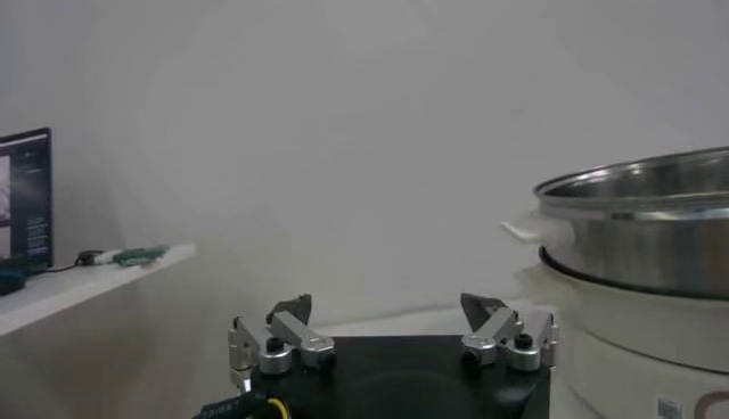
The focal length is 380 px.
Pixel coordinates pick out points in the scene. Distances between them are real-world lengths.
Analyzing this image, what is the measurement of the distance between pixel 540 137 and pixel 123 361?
3.098 ft

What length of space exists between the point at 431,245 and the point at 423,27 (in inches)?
14.66

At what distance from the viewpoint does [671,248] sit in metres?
0.256

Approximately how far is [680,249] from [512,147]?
1.326 ft

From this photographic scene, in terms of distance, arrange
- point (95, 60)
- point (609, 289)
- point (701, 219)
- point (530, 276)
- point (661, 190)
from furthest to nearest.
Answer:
point (95, 60) > point (661, 190) > point (530, 276) > point (609, 289) > point (701, 219)

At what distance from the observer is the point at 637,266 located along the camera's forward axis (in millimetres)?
277

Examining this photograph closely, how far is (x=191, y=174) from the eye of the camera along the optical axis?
28.21 inches

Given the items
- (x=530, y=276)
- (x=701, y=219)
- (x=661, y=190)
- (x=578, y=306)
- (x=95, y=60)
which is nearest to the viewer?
(x=701, y=219)

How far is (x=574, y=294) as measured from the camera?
0.329 m

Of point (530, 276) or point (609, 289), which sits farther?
point (530, 276)

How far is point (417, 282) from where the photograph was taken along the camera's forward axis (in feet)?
2.264

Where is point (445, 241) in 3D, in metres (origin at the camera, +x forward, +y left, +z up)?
(0.672, -0.139, -0.052)

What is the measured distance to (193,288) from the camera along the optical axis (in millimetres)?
752

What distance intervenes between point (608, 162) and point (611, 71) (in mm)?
145

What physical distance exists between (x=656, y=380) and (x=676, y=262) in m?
0.098

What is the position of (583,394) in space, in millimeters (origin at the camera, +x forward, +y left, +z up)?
(358, -209, -175)

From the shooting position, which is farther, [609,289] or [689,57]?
[689,57]

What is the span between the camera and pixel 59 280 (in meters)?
0.487

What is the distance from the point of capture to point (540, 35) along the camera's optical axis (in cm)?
60.2

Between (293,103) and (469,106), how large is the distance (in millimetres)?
309

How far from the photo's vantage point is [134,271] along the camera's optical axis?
0.482 meters

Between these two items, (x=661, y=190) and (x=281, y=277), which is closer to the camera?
(x=661, y=190)

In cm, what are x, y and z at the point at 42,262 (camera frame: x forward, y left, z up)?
(62.0, 54.5, -8.3)
